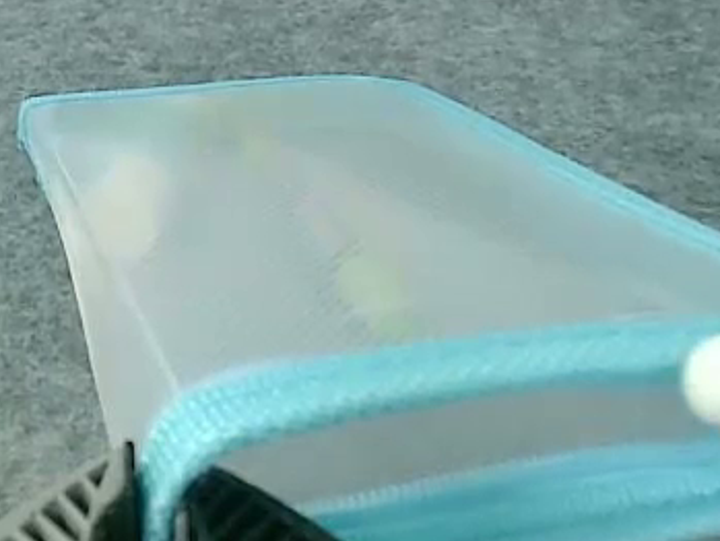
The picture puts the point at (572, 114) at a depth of 34 cm.
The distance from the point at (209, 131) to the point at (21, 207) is 7 cm.
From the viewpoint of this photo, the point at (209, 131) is 30 cm away.
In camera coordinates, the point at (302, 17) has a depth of 39 cm.
